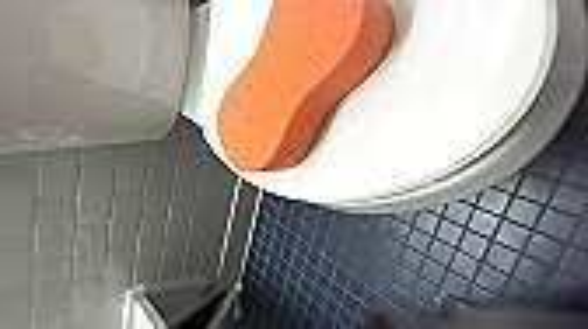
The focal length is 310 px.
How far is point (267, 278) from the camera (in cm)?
110.2
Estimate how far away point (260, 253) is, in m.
1.126
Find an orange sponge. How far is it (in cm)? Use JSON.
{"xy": [327, 43], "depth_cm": 27.3}
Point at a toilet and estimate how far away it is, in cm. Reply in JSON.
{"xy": [456, 110], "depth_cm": 26.6}
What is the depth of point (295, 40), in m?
0.297
